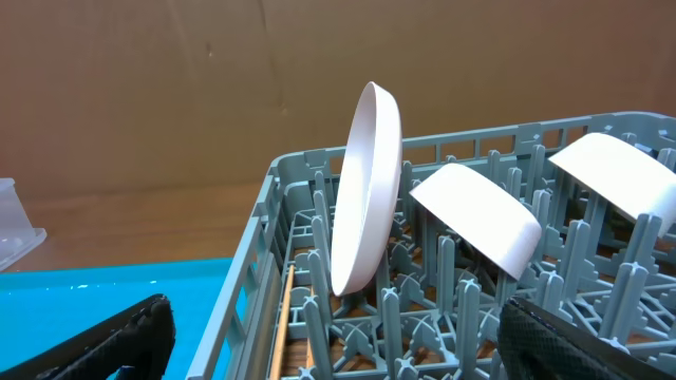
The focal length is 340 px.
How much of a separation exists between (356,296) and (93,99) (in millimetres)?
604

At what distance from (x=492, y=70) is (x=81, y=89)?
0.717 m

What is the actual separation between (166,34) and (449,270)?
57.2 centimetres

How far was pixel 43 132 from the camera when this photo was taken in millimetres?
651

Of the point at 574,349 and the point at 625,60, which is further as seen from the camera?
the point at 625,60

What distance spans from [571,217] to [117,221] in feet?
2.194

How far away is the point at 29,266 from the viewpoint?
48.6 centimetres

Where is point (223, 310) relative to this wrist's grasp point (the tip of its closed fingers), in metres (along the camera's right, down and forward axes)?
(-0.071, 0.043, 0.123)

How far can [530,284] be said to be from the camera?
31.2 cm

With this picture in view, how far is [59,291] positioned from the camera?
418 mm

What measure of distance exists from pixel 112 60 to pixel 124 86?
0.044 m

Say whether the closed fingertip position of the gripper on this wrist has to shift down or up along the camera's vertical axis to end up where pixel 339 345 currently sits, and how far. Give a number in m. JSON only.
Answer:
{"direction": "down", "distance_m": 0.100}

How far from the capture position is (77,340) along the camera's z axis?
0.219 feet

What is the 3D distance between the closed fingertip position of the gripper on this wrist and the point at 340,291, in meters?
0.164

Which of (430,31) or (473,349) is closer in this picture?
(473,349)

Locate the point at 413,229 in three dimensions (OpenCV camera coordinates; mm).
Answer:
(92, 48, 402)

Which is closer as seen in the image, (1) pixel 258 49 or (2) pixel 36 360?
(2) pixel 36 360

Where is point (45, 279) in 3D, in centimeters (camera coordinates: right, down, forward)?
(-36.7, 11.5, 43.1)

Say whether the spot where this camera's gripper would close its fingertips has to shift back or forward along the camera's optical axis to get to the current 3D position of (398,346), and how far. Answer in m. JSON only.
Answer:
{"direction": "forward", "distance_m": 0.145}

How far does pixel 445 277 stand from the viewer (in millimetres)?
280

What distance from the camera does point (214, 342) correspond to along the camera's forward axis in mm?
195

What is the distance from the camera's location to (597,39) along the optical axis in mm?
536

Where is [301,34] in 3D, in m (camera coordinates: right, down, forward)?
(-0.054, -0.251, 0.554)

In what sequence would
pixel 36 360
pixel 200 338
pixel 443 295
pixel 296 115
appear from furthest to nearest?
1. pixel 296 115
2. pixel 200 338
3. pixel 443 295
4. pixel 36 360

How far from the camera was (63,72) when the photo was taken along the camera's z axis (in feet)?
1.974

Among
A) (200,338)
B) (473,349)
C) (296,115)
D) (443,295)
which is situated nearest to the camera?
(473,349)

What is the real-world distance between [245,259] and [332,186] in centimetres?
22.7
